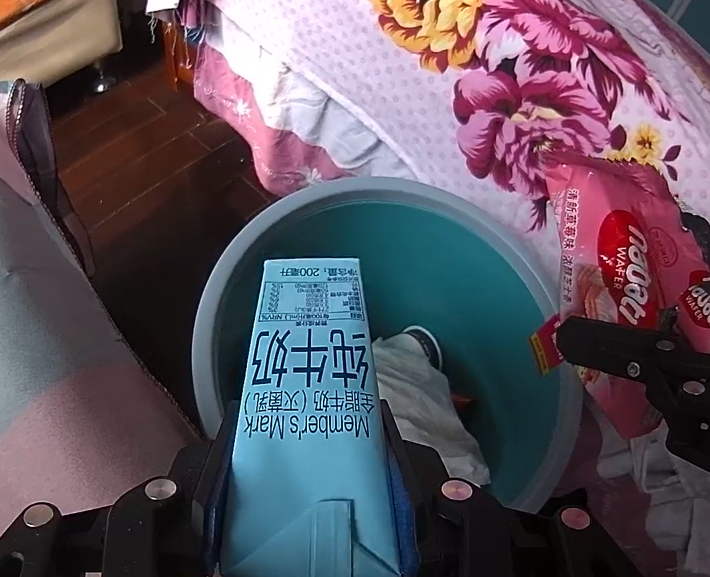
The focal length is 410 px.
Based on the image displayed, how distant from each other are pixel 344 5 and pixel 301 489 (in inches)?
14.45

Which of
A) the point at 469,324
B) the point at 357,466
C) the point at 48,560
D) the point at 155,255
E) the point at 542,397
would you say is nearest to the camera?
the point at 48,560

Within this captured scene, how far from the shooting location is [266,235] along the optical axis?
9.27 inches

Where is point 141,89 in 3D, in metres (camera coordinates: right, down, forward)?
(-0.540, -0.534, 0.878)

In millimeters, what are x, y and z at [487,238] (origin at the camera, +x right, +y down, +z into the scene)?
(94, -36, 277)

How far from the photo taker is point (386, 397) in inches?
9.99

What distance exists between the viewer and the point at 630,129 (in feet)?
0.745

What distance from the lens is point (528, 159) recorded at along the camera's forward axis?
0.962 feet

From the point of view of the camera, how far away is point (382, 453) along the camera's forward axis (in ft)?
0.304

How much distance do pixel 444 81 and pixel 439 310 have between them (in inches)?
7.70

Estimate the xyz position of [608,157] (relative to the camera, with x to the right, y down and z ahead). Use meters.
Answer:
(0.186, -0.096, 0.247)

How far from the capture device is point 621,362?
4.69 inches

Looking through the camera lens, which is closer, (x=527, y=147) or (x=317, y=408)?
(x=317, y=408)

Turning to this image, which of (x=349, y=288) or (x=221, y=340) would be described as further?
(x=221, y=340)

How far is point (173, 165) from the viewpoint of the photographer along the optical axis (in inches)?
30.84

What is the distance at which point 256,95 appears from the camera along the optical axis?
458mm

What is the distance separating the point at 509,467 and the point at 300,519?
21.2 centimetres

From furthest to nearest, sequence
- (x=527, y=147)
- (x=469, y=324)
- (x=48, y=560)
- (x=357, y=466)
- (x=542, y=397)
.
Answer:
(x=469, y=324)
(x=527, y=147)
(x=542, y=397)
(x=357, y=466)
(x=48, y=560)

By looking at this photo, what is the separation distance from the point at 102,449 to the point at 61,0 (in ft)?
3.071

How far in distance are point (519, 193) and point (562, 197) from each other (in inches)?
7.84

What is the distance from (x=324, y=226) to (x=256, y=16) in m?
0.280

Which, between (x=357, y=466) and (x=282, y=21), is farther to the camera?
(x=282, y=21)

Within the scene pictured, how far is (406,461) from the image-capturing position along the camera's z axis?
0.293 ft
